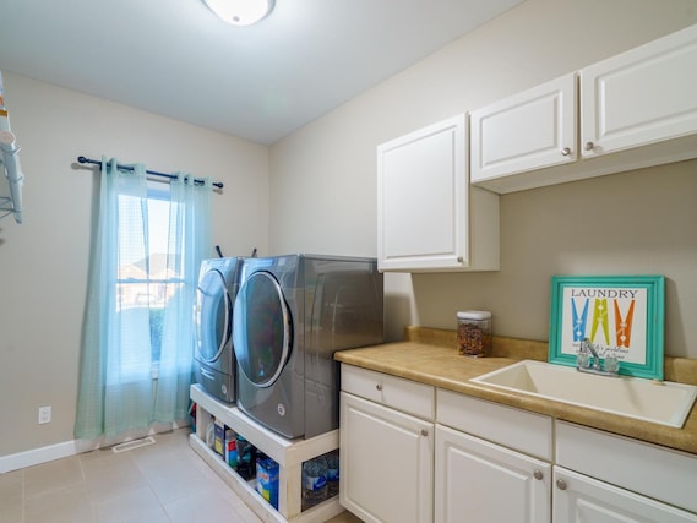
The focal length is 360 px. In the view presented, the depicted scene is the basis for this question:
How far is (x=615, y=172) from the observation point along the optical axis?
1.47 m

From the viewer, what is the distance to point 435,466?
1.37m

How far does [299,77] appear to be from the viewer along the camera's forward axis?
243 cm

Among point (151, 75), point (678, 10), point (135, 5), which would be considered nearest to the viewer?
point (678, 10)

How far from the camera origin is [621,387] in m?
1.34

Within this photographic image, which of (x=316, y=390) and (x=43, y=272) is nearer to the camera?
(x=316, y=390)

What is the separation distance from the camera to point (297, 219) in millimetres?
3238

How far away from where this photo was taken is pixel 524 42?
68.6 inches

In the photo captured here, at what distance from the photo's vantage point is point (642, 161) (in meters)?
1.34

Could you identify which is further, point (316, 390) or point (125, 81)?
point (125, 81)

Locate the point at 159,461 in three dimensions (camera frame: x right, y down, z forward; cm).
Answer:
(-129, 136, 242)

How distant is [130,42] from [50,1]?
0.37 meters

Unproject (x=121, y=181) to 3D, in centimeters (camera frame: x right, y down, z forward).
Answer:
(-171, -60, 266)

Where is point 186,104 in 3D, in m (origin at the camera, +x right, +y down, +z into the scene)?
(-1.27, -1.23, 2.77)

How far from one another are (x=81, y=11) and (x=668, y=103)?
8.48 feet

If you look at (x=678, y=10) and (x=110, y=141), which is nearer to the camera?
(x=678, y=10)

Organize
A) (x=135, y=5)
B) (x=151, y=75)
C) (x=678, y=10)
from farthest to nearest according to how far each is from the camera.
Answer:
(x=151, y=75) → (x=135, y=5) → (x=678, y=10)

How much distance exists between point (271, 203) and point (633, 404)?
3.12 meters

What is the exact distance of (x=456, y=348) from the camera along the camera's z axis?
1.95 meters

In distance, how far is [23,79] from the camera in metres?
2.37

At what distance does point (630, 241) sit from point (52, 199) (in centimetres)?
337

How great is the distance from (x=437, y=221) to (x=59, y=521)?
96.2 inches

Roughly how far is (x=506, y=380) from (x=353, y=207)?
160 cm
